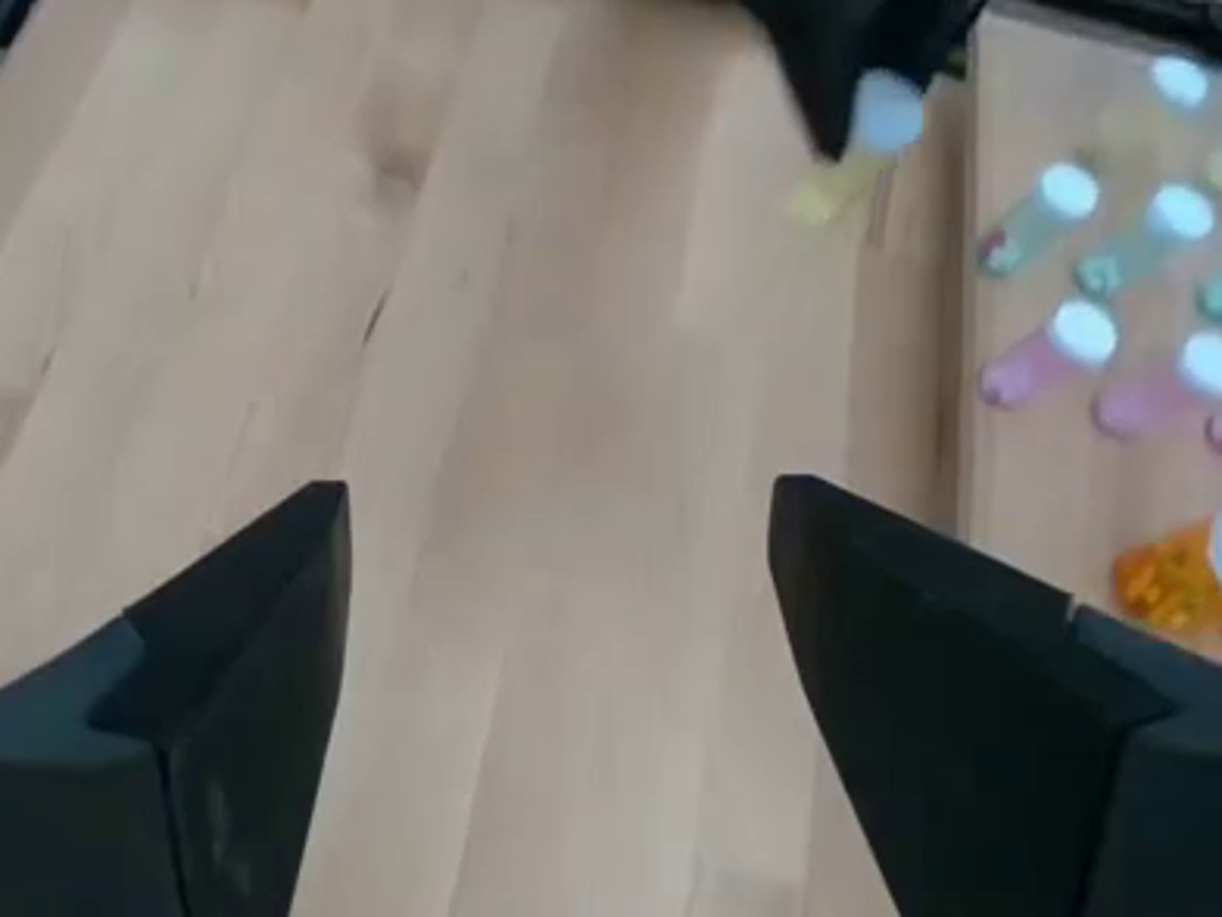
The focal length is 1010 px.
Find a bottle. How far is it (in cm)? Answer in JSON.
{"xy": [1058, 201], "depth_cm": 44.0}
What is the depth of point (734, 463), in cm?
48.9
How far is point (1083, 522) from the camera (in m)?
0.445
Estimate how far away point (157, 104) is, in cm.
54.1
